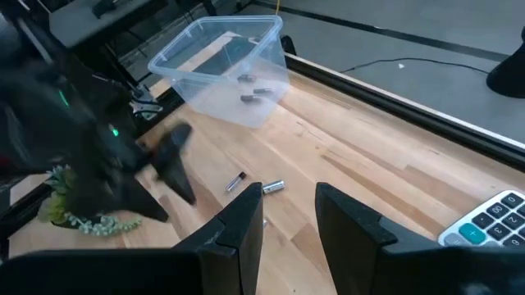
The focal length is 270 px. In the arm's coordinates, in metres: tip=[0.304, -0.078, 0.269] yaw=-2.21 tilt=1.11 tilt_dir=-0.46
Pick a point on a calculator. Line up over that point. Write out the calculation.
Calculator: pixel (490, 226)
Where the gripper would land: below the image
Gap right in the image ≈ 0.168 m
Gap up in the image ≈ 0.075 m
Image right, in the arm's axes = (cos(yaw), sin(yaw)) = (cos(-2.21), sin(-2.21)) = (-0.597, -0.803)
Image up, in the arm's axes = (-sin(yaw), cos(yaw)) = (0.803, -0.597)
Move = gap right · image right + gap up · image up = 0.168 · (-0.597, -0.803) + 0.075 · (0.803, -0.597) = (-0.040, -0.180) m
Goal = tip + move = (0.304, -0.078) + (-0.040, -0.180) = (0.264, -0.258) m
Distance to move = √((-0.040)² + (-0.180)²) = 0.184 m
Lined up before the move (within 0.02 m)? 0.184 ≥ 0.02, so no
